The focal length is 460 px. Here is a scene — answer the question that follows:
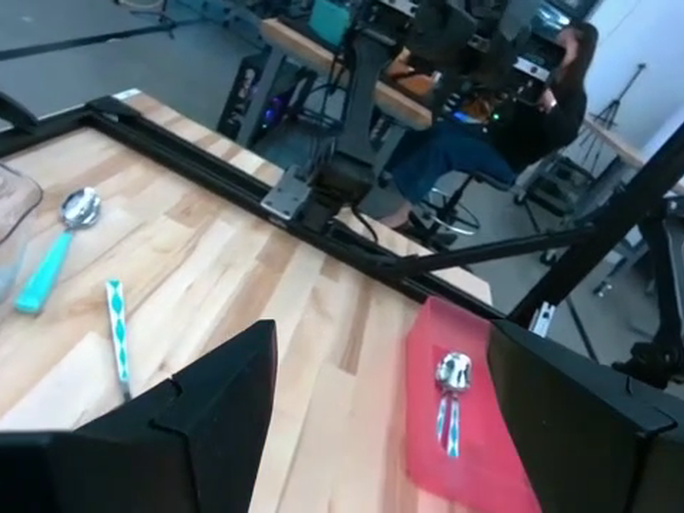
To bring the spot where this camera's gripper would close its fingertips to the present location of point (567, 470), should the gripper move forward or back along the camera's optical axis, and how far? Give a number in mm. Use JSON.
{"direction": "back", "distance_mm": 34}

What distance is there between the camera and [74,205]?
515mm

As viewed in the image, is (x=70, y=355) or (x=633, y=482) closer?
(x=633, y=482)

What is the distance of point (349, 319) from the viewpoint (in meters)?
0.62

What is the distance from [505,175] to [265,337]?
7.783ft

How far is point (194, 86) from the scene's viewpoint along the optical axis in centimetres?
310.0

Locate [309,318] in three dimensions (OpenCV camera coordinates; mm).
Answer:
(-40, 78, 583)

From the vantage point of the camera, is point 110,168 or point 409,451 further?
point 110,168

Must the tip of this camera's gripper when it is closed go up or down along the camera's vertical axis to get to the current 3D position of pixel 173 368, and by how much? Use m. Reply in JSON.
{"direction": "down", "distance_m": 0.086}

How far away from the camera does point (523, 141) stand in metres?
2.14

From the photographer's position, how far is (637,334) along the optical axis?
351.3cm

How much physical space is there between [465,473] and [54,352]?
0.39 meters

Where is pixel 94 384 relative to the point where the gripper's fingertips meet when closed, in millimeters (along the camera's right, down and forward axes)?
(-220, 88, 278)

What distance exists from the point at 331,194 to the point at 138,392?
388mm

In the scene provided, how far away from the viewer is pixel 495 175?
2290 millimetres

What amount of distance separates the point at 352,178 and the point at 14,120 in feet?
1.42

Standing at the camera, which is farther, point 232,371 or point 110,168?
point 110,168

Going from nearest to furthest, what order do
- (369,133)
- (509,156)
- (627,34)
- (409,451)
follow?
(409,451)
(369,133)
(509,156)
(627,34)

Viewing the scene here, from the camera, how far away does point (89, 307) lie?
44.2cm

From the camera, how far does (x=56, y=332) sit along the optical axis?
0.41 metres

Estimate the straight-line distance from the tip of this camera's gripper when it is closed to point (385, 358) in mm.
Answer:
497

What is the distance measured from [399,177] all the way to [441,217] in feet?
2.35

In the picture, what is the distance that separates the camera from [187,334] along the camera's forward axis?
473 mm

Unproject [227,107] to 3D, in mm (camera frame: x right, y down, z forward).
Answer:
(-633, -822, 2549)

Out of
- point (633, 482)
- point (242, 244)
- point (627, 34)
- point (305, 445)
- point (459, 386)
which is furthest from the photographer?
point (627, 34)

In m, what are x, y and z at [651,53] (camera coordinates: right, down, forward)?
(3.042, -1.994, 4.506)

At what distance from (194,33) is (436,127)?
275.0cm
